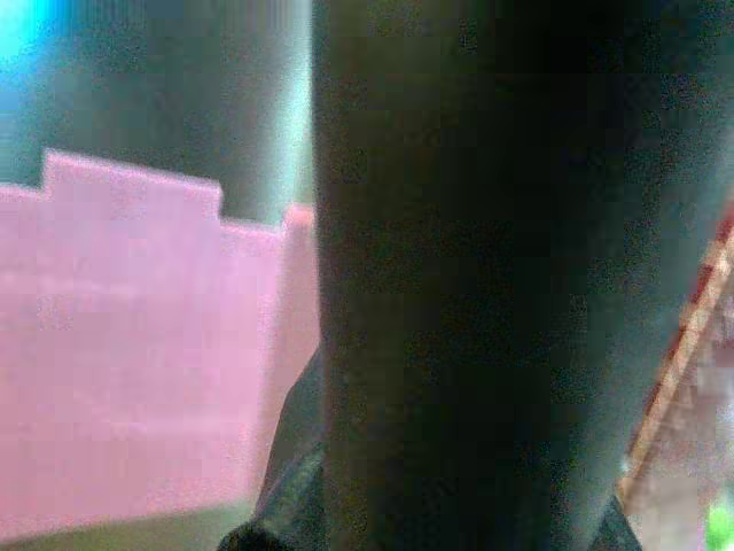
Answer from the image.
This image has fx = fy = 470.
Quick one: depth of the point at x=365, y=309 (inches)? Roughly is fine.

Approximately 3 in.

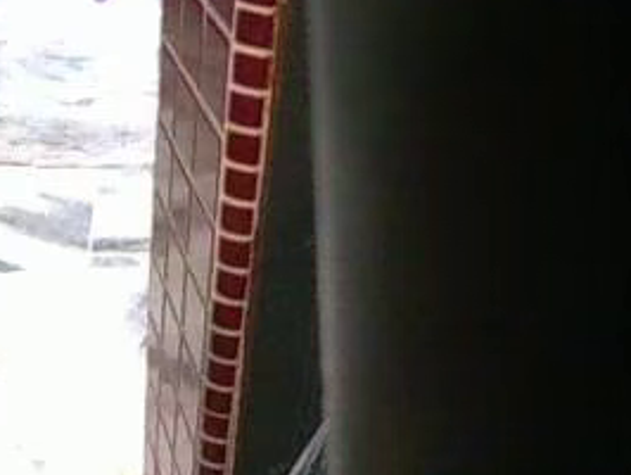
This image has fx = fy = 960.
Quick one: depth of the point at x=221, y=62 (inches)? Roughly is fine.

Approximately 17 in.

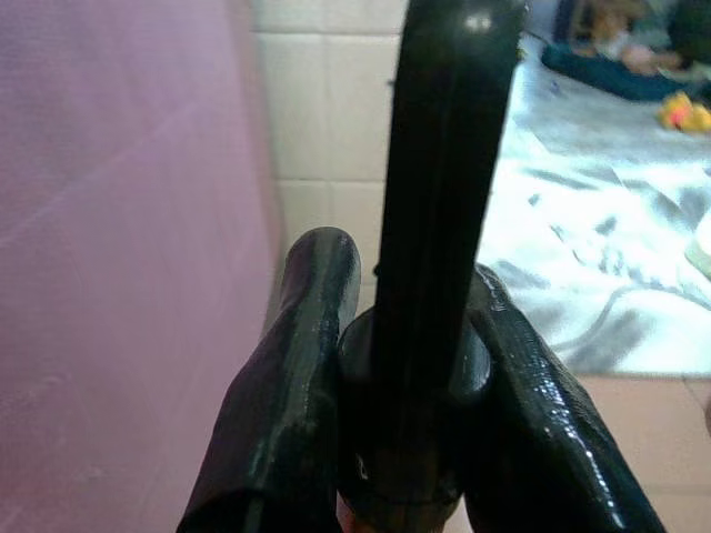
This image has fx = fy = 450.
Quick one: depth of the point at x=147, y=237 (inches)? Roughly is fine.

Approximately 12 in.

